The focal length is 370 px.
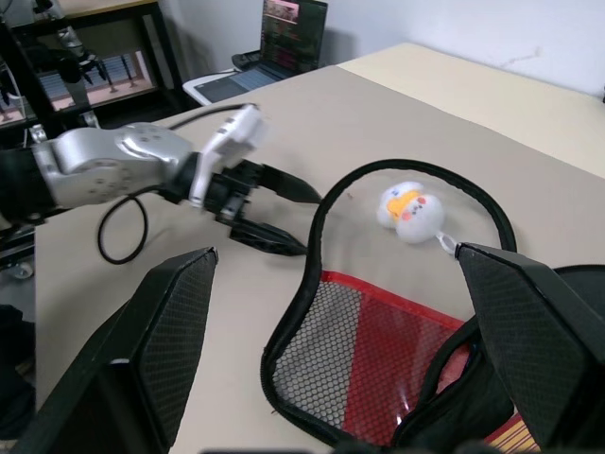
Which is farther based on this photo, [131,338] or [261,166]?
[261,166]

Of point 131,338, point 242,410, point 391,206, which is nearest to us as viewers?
point 131,338

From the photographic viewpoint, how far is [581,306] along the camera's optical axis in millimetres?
67

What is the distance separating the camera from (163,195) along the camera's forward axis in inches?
14.20

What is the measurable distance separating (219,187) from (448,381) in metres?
0.240

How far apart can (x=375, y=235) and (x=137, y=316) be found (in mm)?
333

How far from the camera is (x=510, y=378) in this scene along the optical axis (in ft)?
0.260

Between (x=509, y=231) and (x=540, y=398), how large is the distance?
0.334 m

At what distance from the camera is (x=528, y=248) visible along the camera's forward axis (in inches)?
13.88

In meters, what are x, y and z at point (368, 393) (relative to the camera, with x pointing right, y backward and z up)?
(0.050, -0.262, -0.118)

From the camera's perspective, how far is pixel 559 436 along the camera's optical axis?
65 millimetres

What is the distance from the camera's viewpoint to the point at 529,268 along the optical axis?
77mm

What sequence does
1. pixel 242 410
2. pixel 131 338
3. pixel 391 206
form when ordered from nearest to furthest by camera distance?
1. pixel 131 338
2. pixel 242 410
3. pixel 391 206

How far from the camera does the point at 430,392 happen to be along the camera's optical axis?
25.6cm

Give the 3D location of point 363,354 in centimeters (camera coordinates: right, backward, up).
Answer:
(5.0, -28.3, -9.7)

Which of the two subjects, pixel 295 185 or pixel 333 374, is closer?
pixel 333 374

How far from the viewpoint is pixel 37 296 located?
368 mm

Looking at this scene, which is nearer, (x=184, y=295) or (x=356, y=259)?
(x=184, y=295)

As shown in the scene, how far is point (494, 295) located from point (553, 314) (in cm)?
2.1

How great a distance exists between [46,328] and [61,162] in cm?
15.8

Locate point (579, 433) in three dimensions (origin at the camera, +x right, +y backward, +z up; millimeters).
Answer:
(47, -62, -35)

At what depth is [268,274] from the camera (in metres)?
0.355

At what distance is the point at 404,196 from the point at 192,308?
311mm
